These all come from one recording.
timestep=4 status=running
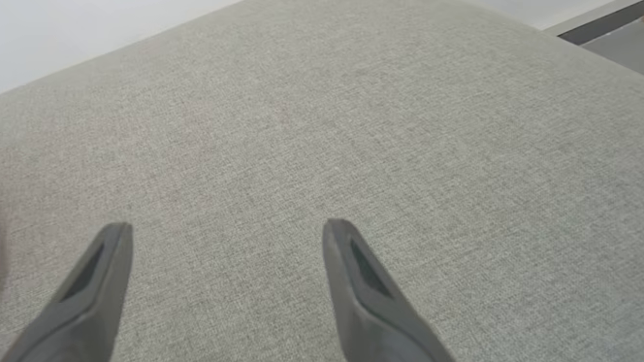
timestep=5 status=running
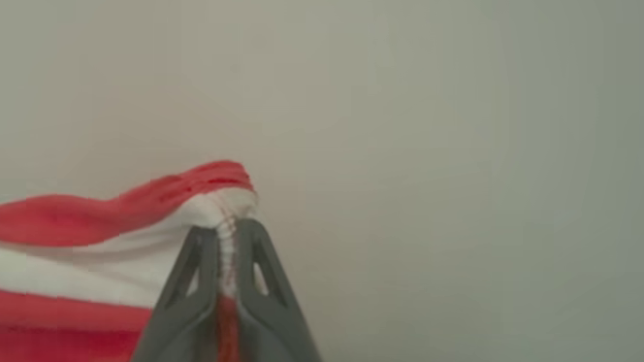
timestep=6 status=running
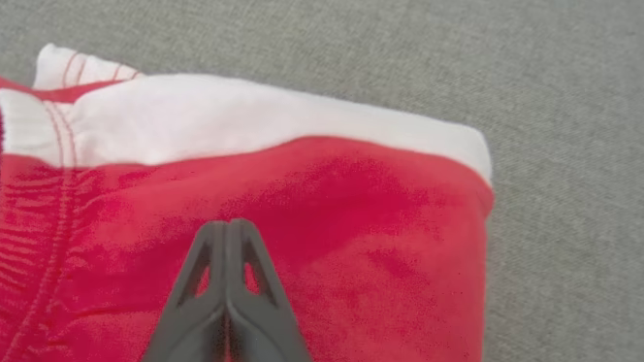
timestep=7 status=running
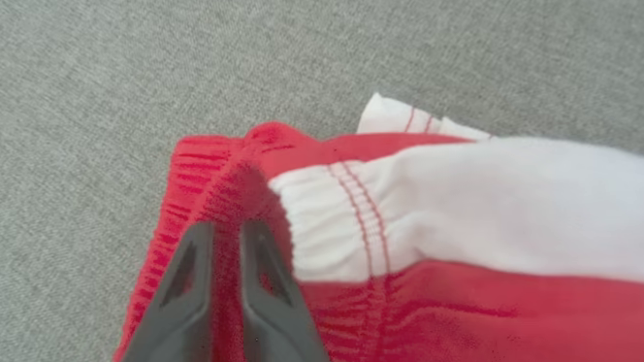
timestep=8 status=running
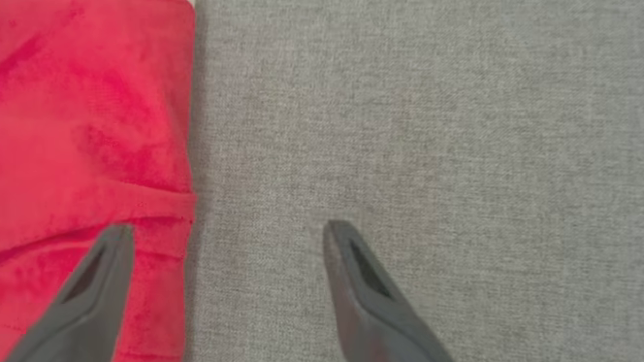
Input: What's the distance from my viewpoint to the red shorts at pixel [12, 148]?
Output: 150mm
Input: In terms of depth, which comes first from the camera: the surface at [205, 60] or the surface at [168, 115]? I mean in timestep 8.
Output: the surface at [168, 115]
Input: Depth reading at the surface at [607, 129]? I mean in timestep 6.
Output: 185mm
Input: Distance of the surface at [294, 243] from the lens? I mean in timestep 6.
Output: 112mm
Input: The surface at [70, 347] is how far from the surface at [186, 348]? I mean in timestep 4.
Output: 108mm
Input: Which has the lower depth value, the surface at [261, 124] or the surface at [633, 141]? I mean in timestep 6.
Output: the surface at [261, 124]
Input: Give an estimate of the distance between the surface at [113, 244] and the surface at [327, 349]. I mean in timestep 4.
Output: 101mm
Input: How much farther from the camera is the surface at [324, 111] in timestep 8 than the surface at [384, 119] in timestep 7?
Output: 54mm
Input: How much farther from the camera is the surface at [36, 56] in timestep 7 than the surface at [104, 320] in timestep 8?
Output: 77mm
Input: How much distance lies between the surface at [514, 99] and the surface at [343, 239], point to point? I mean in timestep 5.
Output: 148mm
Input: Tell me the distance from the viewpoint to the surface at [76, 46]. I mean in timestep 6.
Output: 172mm
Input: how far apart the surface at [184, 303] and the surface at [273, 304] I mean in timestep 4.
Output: 37mm
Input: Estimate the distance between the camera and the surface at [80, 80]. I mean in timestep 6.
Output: 152mm
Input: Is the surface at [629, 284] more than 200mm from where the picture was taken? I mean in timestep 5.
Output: yep
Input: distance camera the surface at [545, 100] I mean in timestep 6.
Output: 187mm
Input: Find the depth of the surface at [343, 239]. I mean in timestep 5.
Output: 373mm
